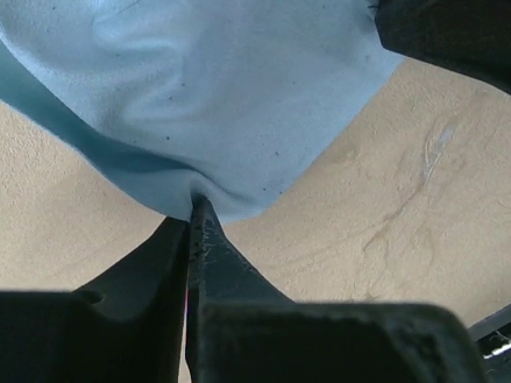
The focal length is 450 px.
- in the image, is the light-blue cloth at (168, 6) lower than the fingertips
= no
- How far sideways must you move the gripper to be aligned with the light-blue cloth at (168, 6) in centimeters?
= left: 0.4
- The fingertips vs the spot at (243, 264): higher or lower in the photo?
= higher
